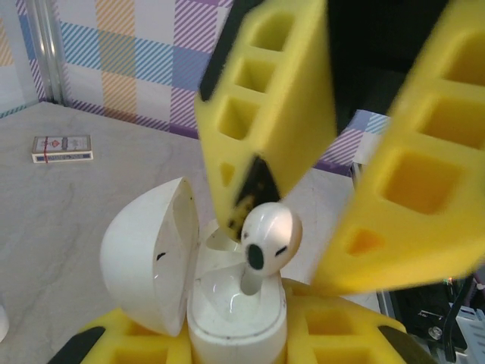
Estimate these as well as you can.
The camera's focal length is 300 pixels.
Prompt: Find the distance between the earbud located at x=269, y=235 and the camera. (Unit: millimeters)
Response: Approximately 59 millimeters.

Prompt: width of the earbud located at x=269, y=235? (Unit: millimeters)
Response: Approximately 13 millimeters.

